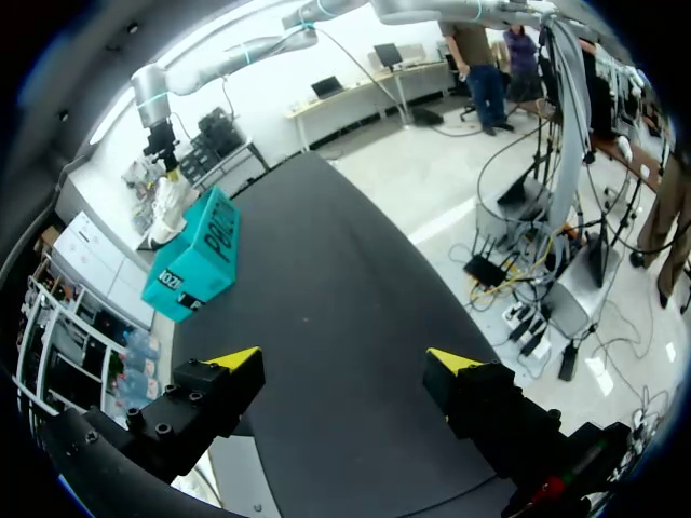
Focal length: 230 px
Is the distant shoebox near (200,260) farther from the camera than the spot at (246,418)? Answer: Yes.
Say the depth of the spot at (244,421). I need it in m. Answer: 0.308
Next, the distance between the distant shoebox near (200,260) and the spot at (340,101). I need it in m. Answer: 3.208
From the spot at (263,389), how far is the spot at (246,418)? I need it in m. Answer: 0.070
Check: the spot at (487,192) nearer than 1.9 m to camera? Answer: Yes.
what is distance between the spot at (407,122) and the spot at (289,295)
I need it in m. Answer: 3.052
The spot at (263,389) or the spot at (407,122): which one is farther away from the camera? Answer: spot at (407,122)
